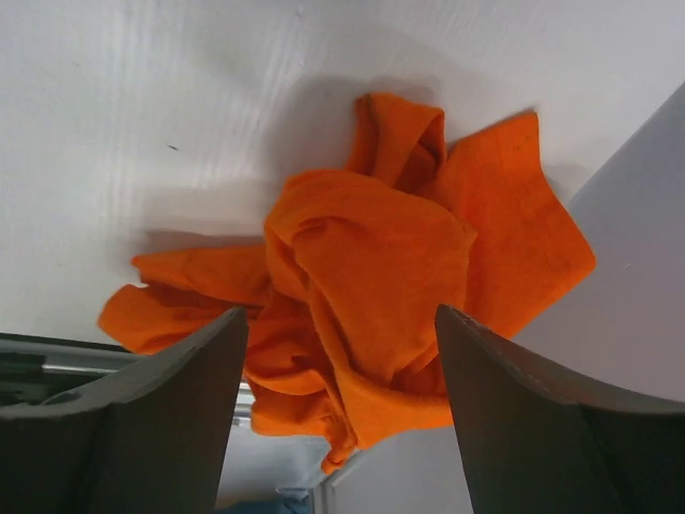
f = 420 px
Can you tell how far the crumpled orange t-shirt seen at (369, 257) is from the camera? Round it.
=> 17 centimeters
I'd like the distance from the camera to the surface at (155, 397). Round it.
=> 8 centimeters
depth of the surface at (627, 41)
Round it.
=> 18 centimeters
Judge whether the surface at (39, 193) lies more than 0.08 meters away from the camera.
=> yes
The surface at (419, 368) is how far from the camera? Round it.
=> 19 centimeters
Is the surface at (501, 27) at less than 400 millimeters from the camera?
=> yes
